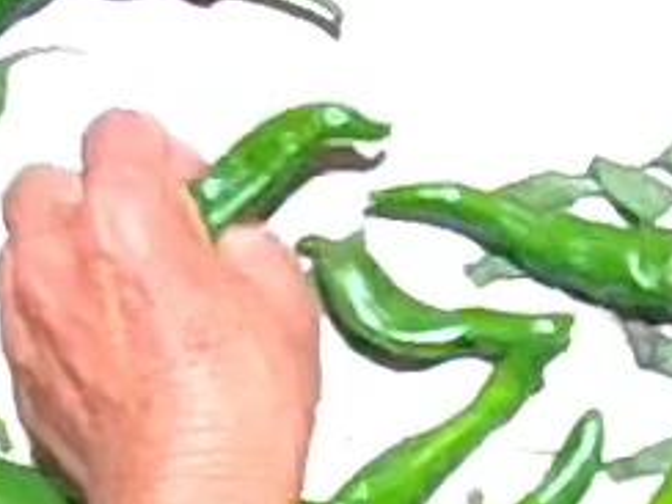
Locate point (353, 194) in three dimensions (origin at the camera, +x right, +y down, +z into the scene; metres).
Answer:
(0.006, -0.017, 0.512)

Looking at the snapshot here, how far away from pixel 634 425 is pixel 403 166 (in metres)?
0.10

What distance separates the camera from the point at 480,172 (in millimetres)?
507

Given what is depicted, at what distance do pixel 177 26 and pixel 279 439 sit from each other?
17.0 cm

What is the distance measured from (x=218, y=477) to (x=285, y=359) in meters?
0.04

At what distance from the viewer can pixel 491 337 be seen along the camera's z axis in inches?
19.02

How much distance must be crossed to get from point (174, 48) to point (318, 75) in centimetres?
4.4

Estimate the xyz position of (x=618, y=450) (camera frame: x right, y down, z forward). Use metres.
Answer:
(0.083, 0.058, 0.492)

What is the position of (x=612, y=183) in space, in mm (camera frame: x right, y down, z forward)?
(82, -20, 498)

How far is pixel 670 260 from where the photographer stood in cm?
47.8

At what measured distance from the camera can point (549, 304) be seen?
49.9 centimetres

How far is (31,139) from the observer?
1.705 ft

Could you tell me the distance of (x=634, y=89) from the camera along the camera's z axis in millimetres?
505

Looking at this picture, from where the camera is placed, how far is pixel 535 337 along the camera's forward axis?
0.47m

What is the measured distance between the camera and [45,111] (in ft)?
1.71

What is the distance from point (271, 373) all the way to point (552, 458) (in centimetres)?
11.8

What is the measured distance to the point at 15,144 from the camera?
1.707 feet

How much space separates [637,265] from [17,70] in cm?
19.8
